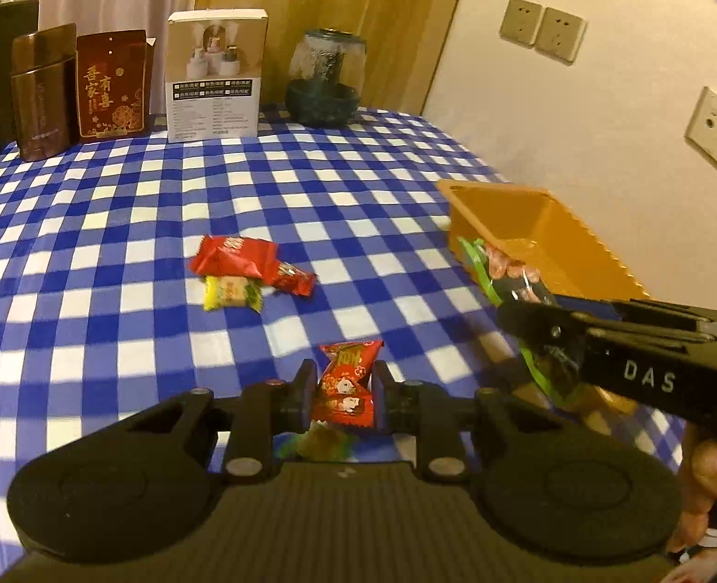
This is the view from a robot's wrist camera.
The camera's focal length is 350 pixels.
nearer of the point at <285, 58> and the point at <205, 47> = the point at <205, 47>
the point at <349, 335> → the point at <350, 241> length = 4.4 inches
est. distance the point at <285, 58> to the point at <322, 20> = 3.8 inches
the point at <322, 20> range from camera = 18.5 inches
the point at <349, 335> camera range = 10.0 inches
distance from camera to the point at <361, 85> = 19.7 inches
the point at <350, 241> depth value = 13.1 inches
the point at <264, 157> camera depth = 16.3 inches
